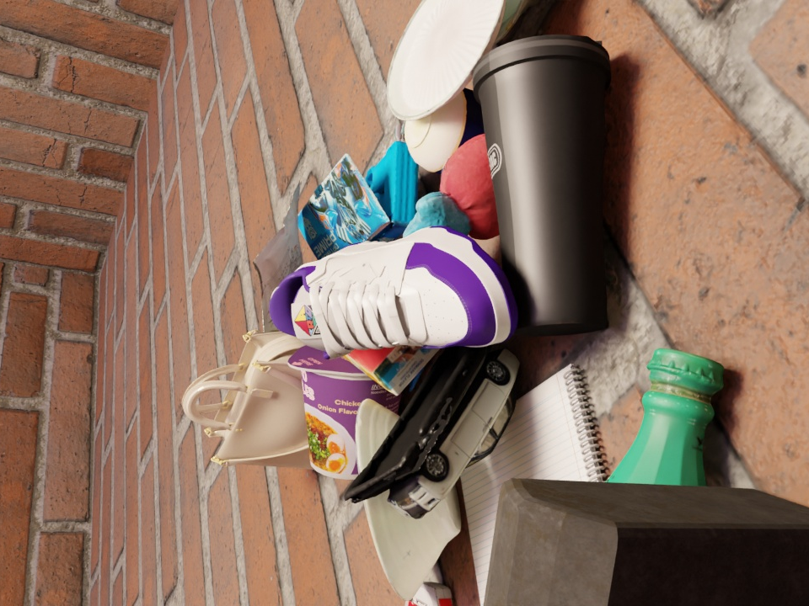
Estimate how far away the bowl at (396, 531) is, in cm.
68.2
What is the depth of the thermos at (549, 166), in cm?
58.7
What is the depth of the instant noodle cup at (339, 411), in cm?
81.4
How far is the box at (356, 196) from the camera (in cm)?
87.9
